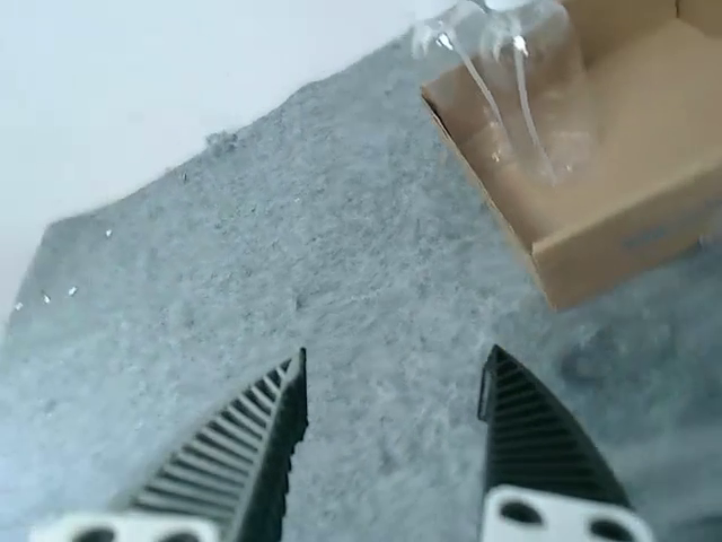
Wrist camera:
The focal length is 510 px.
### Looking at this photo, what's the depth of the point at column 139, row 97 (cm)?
56.7 centimetres.

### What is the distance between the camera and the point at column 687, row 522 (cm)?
17.4 centimetres.

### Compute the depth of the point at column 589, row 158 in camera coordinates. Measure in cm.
29.6 centimetres.

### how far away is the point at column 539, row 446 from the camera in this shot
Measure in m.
0.089 metres.

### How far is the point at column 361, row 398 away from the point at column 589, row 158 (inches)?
7.4 inches.

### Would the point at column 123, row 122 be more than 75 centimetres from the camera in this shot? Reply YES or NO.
NO.

